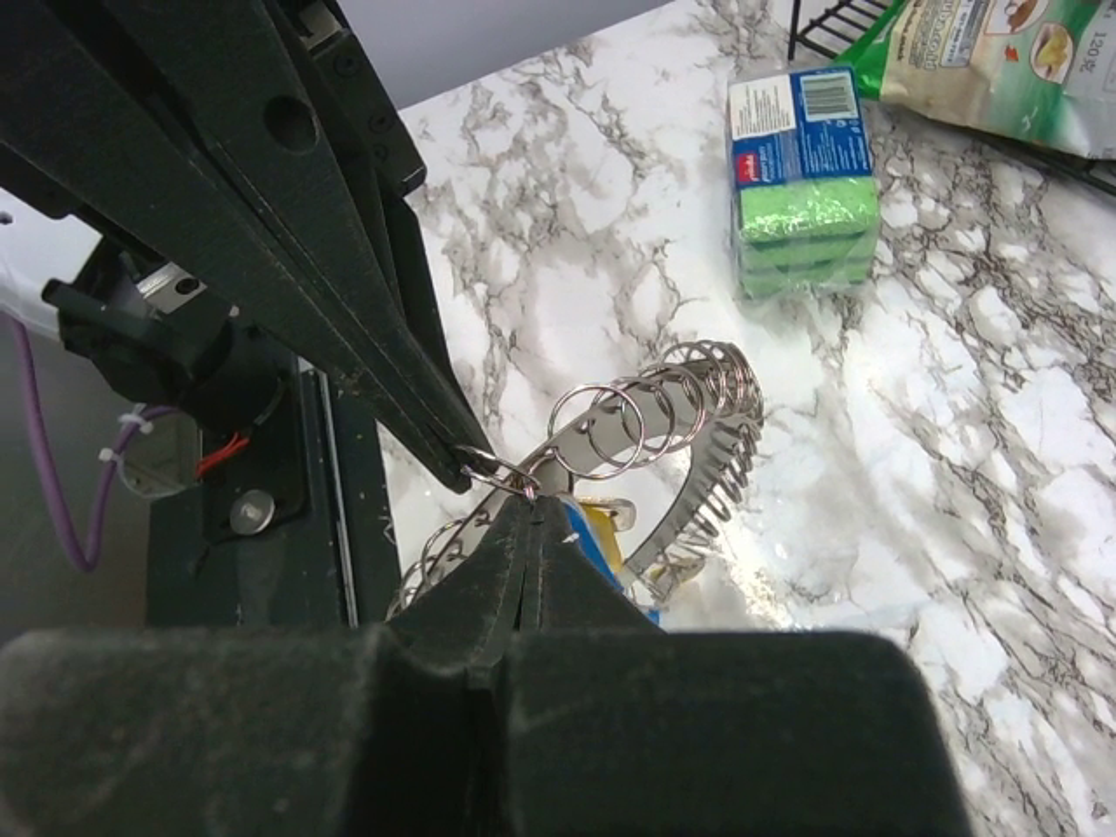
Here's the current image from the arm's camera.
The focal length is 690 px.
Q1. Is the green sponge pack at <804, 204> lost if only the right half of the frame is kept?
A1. no

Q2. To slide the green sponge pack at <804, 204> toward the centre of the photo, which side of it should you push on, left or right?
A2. right

